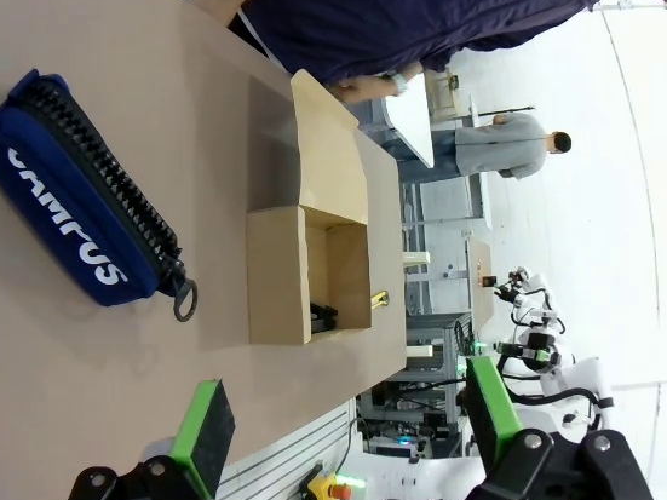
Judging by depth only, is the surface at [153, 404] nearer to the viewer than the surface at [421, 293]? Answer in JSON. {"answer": true}
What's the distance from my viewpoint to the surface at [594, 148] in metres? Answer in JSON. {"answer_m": 3.61}
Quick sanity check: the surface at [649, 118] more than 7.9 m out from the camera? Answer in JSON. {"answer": false}
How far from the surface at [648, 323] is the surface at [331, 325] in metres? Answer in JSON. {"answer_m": 4.00}
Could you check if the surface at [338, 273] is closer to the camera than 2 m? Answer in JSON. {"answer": true}
